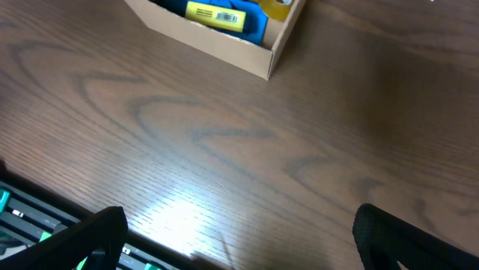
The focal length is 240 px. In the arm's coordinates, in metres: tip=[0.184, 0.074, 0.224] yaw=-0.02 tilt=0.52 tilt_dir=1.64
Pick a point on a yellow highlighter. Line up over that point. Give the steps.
Yellow highlighter: pixel (227, 19)
Where the gripper would land: (246, 175)
Gap right in the image ≈ -0.026 m
Gap up in the image ≈ 0.197 m
Image right, in the arm's axes = (cos(yaw), sin(yaw)) = (cos(-0.02), sin(-0.02)) = (1.000, -0.020)
Image up, in the arm's axes = (-sin(yaw), cos(yaw)) = (0.020, 1.000)
Move = gap right × image right + gap up × image up = -0.026 × (1.000, -0.020) + 0.197 × (0.020, 1.000) = (-0.022, 0.198) m
New position = tip + move = (0.184, 0.074) + (-0.022, 0.198) = (0.162, 0.272) m
Distance to move = √((-0.022)² + 0.198²) = 0.199 m
Lined up already (within 0.02 m)? 0.199 ≥ 0.02, so no
